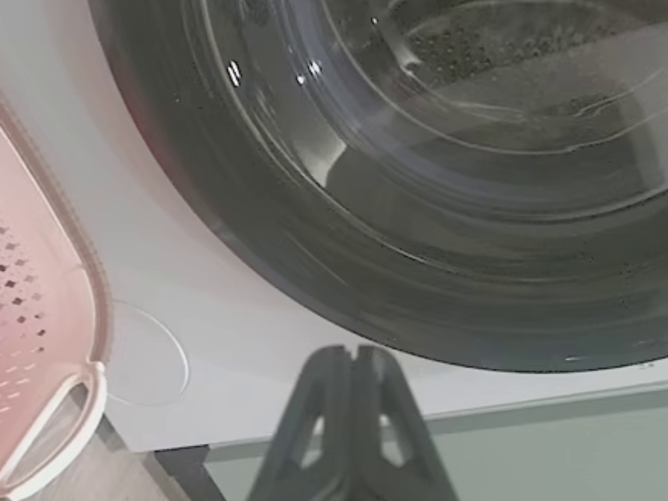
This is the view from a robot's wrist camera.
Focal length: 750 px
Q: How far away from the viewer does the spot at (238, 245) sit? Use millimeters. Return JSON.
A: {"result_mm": 501}
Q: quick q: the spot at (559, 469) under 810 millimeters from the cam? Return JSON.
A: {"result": true}
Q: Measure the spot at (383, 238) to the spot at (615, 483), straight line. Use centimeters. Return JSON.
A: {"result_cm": 31.5}
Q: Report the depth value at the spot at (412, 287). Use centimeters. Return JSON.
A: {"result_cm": 50.0}
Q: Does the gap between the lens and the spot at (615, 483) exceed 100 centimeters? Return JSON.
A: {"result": false}
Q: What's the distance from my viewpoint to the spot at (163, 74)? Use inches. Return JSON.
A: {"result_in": 18.1}
